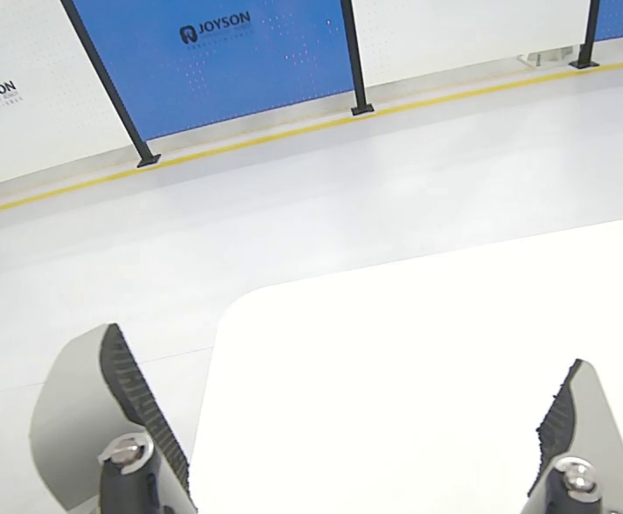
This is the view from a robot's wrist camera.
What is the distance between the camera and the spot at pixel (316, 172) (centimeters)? Its depth is about 220.4 centimeters.
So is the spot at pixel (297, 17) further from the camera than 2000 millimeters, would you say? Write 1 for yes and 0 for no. 1
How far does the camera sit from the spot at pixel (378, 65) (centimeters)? 269.1 centimeters or so.
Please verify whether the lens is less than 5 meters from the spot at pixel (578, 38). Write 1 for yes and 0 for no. 1
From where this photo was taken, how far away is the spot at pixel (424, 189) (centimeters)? Close to 187.4 centimeters.
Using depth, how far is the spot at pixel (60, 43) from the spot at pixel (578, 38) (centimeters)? They're about 294.4 centimeters apart.
